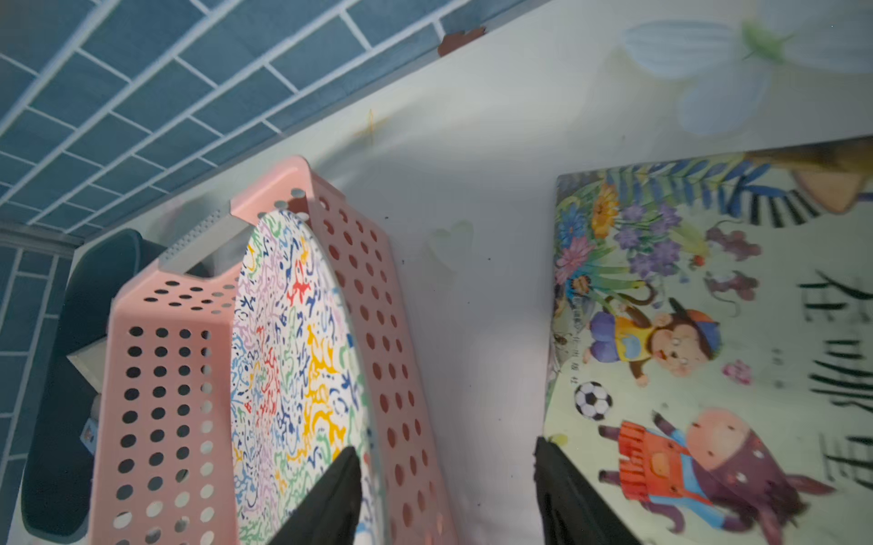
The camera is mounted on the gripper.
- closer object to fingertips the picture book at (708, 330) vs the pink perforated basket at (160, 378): picture book
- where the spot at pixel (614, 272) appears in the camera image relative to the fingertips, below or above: above
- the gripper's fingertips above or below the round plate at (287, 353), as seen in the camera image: below
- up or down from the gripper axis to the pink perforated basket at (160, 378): down
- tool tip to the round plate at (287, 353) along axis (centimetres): 7
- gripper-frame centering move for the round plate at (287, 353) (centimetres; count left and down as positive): (+9, +2)
